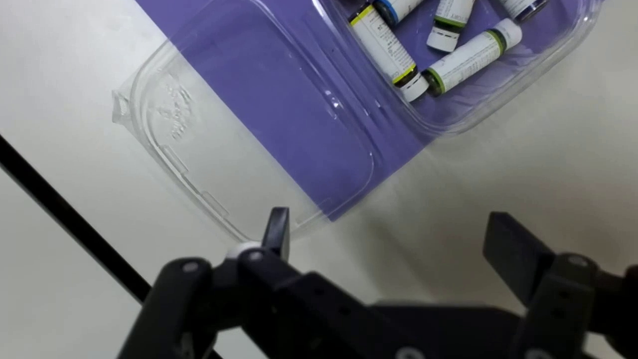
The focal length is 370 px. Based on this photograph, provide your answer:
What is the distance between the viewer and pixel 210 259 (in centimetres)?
31.8

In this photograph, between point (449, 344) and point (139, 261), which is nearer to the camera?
point (449, 344)

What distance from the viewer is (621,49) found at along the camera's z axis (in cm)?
31.4

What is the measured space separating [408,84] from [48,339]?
1.229 ft

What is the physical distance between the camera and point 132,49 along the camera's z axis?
0.28 m

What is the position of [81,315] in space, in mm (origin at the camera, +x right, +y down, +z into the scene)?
(-208, 117, 319)

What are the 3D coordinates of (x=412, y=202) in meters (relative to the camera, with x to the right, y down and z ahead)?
(0.081, 0.019, 0.324)

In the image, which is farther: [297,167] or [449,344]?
[297,167]

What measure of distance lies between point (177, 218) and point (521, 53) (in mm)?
318

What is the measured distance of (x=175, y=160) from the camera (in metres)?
0.30

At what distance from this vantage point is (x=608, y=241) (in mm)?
354

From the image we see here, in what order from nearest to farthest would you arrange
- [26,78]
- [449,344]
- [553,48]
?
[449,344] → [26,78] → [553,48]

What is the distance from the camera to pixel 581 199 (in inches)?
13.42

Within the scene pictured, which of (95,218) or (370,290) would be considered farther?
(370,290)

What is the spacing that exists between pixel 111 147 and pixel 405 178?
243 millimetres

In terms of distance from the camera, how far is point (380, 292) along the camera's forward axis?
1.120 feet

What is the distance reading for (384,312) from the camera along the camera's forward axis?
0.10 metres

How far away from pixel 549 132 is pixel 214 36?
29.4cm

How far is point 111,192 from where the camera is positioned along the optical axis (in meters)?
0.30

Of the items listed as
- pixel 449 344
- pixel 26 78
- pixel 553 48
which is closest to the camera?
pixel 449 344

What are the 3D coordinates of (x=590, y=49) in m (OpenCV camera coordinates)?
(0.229, -0.112, 0.311)

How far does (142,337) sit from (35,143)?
28.2 cm

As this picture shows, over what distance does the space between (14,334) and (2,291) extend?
0.134ft
